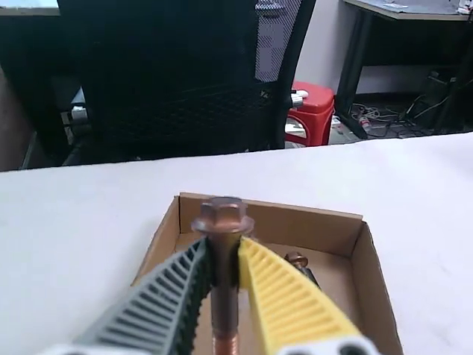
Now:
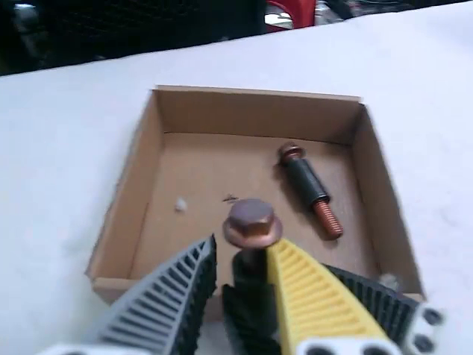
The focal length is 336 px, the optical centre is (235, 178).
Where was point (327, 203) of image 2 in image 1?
hidden
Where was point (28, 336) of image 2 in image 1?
out of view
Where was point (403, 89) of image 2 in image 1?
[402, 211]
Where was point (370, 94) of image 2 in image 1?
[371, 212]
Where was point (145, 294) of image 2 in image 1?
on the gripper
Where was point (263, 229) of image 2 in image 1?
moved
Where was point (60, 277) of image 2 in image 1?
out of view
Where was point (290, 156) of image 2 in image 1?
[295, 261]
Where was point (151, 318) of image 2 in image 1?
on the gripper
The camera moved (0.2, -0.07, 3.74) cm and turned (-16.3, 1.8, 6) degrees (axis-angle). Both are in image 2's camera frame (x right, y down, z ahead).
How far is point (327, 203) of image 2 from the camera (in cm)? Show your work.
Same point in image 1: hidden, so can't triangulate
Depth ≈ 27.4 cm
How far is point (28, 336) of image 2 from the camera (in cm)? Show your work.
Same point in image 1: out of view, so can't triangulate
Depth ≈ 22.3 cm
